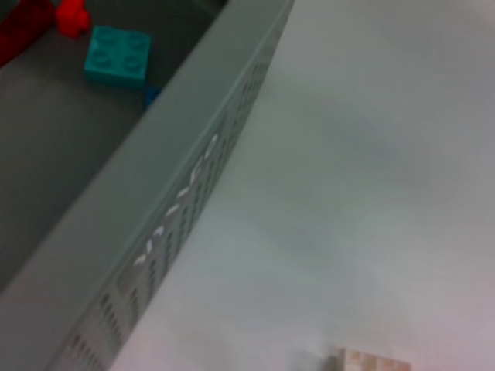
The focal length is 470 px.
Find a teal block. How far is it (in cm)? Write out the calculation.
Location: (117, 57)
Endpoints: (113, 84), (122, 30)
Size in the image = √((122 - 113)² + (84 - 30)²) = 55 px
Physical size ≈ 3.0 cm
Depth = focal length · physical size / size in the image = 470 · 3.0 / 55 = 25.6 cm
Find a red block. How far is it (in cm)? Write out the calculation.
Location: (73, 17)
Endpoints: (56, 19), (90, 19)
Size in the image = 90 - 56 = 34 px
Physical size ≈ 1.8 cm
Depth = focal length · physical size / size in the image = 470 · 1.8 / 34 = 24.9 cm
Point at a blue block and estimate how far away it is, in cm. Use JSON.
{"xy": [150, 90], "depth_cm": 25.1}
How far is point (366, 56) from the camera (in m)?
0.31
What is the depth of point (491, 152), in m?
0.29
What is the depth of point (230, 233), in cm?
23.7
